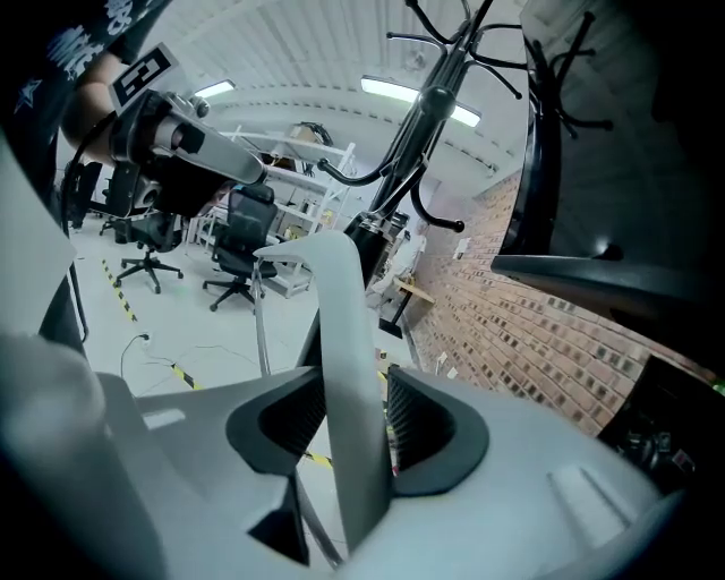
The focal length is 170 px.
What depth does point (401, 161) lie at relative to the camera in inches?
6.81

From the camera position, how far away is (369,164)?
2670mm

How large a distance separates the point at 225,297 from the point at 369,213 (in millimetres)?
1564

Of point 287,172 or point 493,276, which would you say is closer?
point 493,276

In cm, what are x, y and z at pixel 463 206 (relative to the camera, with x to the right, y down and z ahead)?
(164.2, -125.1, 233.0)

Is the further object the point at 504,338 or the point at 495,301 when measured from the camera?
the point at 495,301

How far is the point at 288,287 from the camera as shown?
195.4cm

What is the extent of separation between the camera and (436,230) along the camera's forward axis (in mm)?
3015

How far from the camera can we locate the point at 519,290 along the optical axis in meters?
0.844

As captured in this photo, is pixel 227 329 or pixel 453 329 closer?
pixel 227 329

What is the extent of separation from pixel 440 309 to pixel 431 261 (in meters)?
1.303

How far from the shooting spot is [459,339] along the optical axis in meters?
1.252

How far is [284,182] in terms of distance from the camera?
87.71 inches

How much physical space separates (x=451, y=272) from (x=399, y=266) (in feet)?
2.773

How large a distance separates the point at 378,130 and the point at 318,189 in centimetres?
127.0

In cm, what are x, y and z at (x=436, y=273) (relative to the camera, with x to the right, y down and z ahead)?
(113.7, -17.7, 241.6)

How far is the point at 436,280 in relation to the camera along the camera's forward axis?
7.564ft

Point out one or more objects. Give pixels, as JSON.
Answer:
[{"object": "hanger", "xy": [340, 327]}]
